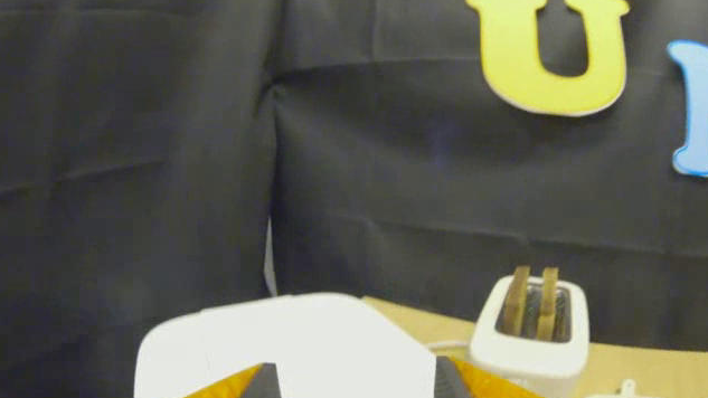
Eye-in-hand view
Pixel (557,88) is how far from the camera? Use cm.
It's about 57.2 centimetres away.

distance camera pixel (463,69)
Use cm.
65.9 centimetres or so.

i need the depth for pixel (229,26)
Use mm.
Pixel (229,26) sits about 774 millimetres away.

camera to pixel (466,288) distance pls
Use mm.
Around 759 millimetres.

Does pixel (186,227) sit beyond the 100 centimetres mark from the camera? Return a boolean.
false

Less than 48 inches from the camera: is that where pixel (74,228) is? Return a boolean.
true

